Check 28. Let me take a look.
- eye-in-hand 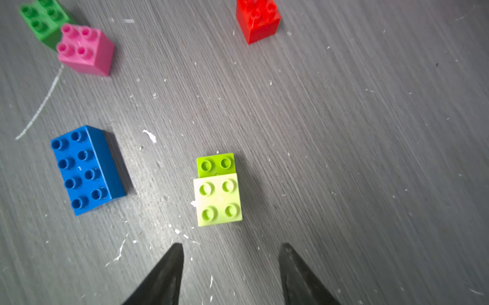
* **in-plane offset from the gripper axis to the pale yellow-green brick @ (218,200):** left by 14 millimetres / up by 6 millimetres
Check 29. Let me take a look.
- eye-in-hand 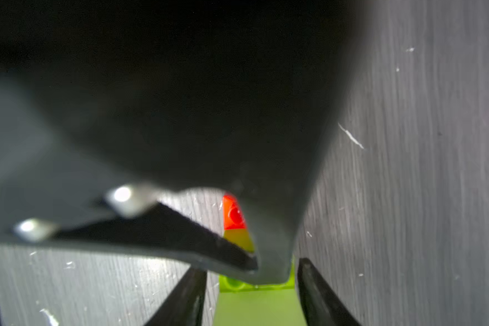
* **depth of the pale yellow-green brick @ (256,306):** 68 millimetres
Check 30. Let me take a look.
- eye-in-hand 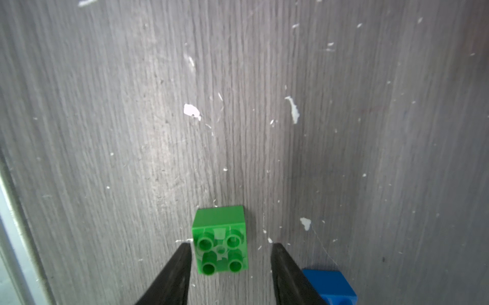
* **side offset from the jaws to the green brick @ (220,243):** left by 10 millimetres
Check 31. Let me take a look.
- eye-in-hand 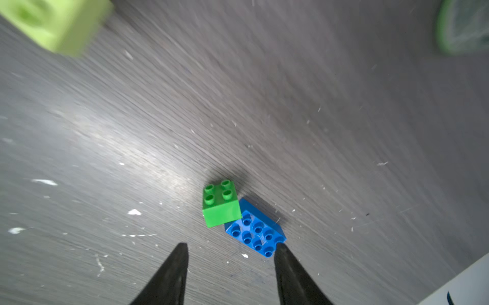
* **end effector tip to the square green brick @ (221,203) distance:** 52 millimetres
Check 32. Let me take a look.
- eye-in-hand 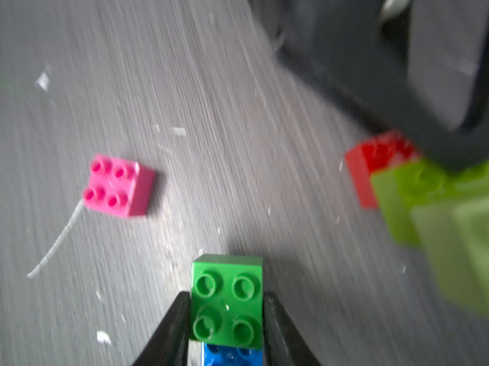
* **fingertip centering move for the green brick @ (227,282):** left by 3 millimetres / up by 13 millimetres
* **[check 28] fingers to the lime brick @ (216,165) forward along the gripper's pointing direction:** 59 millimetres
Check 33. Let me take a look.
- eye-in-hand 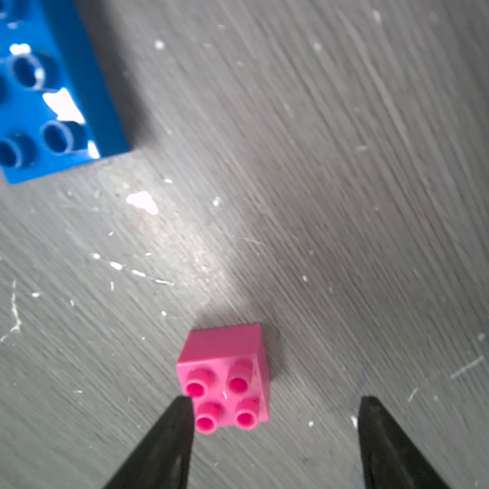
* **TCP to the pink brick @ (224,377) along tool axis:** 16 millimetres
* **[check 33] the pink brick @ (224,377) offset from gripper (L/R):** left by 23 millimetres
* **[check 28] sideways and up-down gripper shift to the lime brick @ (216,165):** left by 19 millimetres / up by 17 millimetres
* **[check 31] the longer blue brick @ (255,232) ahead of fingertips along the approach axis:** 58 millimetres
